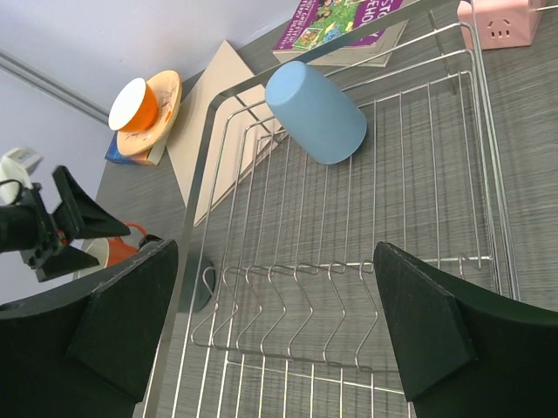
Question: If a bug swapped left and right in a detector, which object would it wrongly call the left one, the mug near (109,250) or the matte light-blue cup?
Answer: the matte light-blue cup

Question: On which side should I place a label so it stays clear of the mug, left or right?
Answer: right

